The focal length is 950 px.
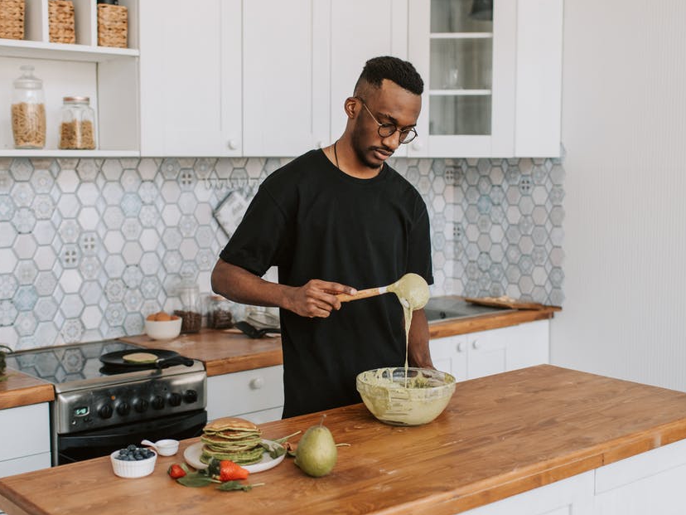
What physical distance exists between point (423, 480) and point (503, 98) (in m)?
2.61

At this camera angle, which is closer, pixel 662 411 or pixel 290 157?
pixel 662 411

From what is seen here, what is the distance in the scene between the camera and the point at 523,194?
4583 millimetres

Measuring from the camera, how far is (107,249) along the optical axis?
3.74m

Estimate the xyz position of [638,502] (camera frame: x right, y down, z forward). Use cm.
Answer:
(73, 61, 240)

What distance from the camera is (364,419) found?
2.38m

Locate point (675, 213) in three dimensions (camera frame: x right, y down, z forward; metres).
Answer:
(1.36, -0.18, 3.94)

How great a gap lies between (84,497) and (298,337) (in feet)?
3.07

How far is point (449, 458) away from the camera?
208 centimetres

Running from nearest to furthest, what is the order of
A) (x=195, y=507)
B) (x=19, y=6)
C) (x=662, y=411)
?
(x=195, y=507) → (x=662, y=411) → (x=19, y=6)

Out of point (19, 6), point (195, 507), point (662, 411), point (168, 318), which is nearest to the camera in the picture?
point (195, 507)

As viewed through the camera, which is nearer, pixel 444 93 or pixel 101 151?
pixel 101 151

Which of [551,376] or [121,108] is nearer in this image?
[551,376]

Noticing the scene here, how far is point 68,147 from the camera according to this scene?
332 cm

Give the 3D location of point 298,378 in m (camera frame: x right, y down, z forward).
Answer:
(-0.12, 0.33, 2.62)

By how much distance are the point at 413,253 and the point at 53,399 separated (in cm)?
121

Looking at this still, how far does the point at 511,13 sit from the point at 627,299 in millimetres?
1340

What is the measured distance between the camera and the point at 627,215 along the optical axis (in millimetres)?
4128

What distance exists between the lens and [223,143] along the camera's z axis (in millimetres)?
3565

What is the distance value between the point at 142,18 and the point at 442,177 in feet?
6.72

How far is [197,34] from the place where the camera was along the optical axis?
3466mm

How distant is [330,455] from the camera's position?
1.91 m

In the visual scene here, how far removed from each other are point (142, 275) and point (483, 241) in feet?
5.95
